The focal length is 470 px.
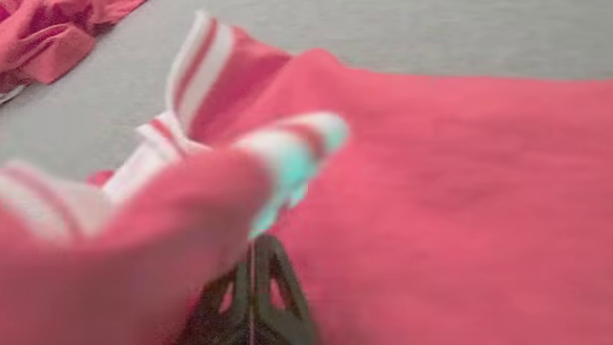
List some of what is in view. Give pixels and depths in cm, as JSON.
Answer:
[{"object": "lifted garment", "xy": [544, 213], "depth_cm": 9.3}]

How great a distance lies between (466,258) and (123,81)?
0.819ft

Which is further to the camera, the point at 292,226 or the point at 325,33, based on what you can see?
the point at 325,33

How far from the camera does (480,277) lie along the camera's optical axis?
3.62 inches

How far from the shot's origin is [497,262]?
9.2 cm

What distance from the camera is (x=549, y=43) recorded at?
0.576 feet

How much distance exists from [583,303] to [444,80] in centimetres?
5.7

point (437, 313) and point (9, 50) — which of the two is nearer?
point (437, 313)

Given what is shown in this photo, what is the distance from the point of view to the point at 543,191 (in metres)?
0.095

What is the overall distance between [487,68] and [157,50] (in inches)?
8.11

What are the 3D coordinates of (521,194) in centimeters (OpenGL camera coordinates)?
(4.1, -0.4, -9.6)

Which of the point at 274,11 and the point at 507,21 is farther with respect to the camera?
the point at 274,11

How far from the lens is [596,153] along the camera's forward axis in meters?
0.094

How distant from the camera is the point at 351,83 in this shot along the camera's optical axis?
0.129m

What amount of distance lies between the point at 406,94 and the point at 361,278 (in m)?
0.047

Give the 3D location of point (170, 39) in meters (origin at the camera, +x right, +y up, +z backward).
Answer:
(-0.088, 0.086, -0.304)

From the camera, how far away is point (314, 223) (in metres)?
0.113

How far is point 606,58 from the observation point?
0.161m
